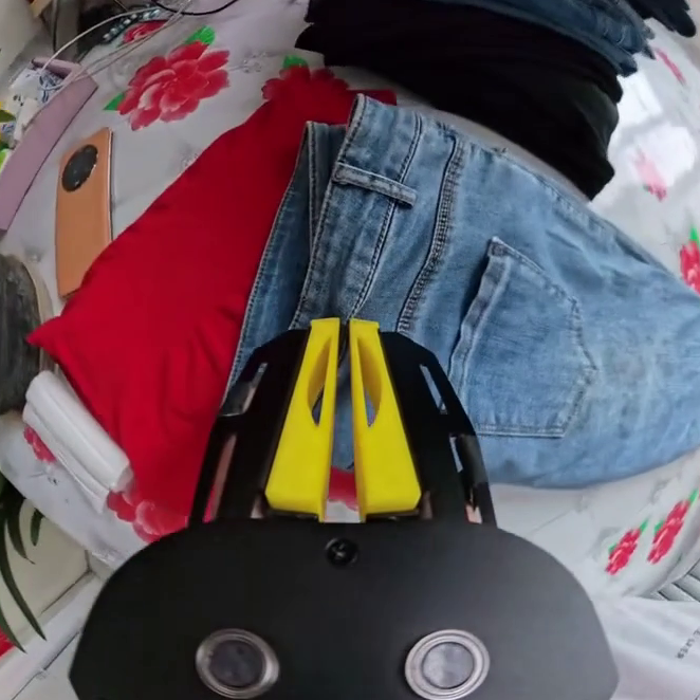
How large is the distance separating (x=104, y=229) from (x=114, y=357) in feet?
0.42

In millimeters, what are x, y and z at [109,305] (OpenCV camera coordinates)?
(-197, -32, 193)

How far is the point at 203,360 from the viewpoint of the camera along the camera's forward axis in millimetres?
209

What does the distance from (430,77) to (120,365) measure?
372mm

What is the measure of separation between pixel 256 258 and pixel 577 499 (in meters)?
0.41

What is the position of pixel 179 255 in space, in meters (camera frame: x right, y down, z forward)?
(-0.136, -0.072, 0.204)

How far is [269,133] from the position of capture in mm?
195

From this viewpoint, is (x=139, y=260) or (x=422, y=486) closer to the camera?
(x=422, y=486)

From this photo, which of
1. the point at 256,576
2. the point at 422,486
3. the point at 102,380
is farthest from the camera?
the point at 102,380

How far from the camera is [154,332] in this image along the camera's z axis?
202mm

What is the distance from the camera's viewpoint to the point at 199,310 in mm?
206

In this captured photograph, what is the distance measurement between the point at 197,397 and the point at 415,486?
195mm

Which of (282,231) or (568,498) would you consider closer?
(282,231)

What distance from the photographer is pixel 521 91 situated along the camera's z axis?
0.599 ft

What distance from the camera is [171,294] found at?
204 mm

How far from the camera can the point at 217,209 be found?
20.4 cm

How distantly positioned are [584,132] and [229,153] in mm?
341

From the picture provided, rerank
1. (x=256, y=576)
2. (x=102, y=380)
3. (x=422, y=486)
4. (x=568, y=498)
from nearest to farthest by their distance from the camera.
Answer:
(x=256, y=576), (x=422, y=486), (x=102, y=380), (x=568, y=498)

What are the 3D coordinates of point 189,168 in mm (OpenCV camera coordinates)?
(-141, -155, 205)

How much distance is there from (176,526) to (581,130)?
1.831 ft

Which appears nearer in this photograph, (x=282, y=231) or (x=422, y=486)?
(x=422, y=486)

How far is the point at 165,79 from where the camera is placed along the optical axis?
0.682 ft

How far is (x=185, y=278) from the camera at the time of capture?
0.672 ft
